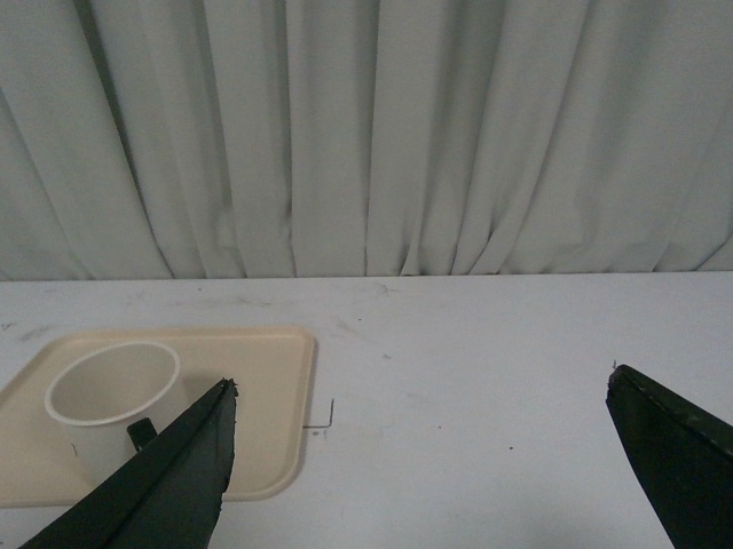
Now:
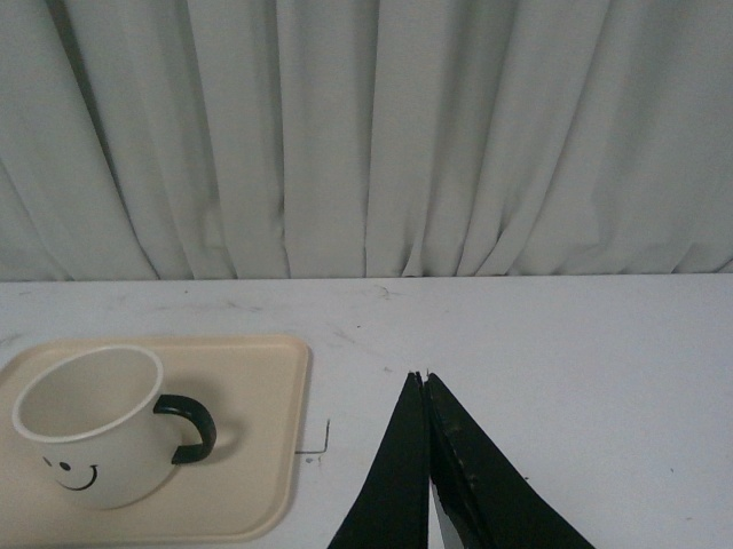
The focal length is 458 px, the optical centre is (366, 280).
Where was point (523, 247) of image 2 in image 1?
[513, 247]
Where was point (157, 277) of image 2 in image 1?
[172, 276]
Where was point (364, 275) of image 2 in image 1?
[365, 274]
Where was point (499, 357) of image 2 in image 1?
[490, 346]
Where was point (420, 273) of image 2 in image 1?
[417, 272]
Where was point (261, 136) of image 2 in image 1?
[272, 145]
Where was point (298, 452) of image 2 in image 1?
[305, 426]
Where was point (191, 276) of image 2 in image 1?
[204, 275]
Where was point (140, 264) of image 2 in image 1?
[157, 264]
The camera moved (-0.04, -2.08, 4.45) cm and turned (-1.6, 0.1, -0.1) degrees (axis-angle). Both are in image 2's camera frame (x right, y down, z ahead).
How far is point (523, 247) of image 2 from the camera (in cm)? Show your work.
Same point in image 1: (513, 247)
Lens distortion: small
With the camera's turn undone = (513, 247) rotated by (1.6, -0.1, 0.1) degrees = (513, 234)
Disparity in y = 234 - 247 = -13 px
Pixels from centre = 234 - 280 = -46 px
Depth = (focal length * move down - pixels from centre * move ahead) / disparity = (458 * (-2.08) - (-46) * 4.45) / (-13) = (-952.64 - (-204.7)) / (-13) = -747.94 / (-13) = 57.5 cm
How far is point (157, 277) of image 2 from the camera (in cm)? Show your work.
Same point in image 1: (172, 276)
Lens distortion: small
With the camera's turn undone = (172, 276) rotated by (1.6, -0.1, 0.1) degrees = (171, 263)
Disparity in x = 171 - 157 = 14 px
Pixels from centre = 171 - 366 = -195 px
Depth = (focal length * move right - pixels from centre * move ahead) / disparity = (458 * (-0.04) - (-195) * 4.45) / 14 = (-18.32 - (-867.75)) / 14 = 849.43 / 14 = 60.7 cm
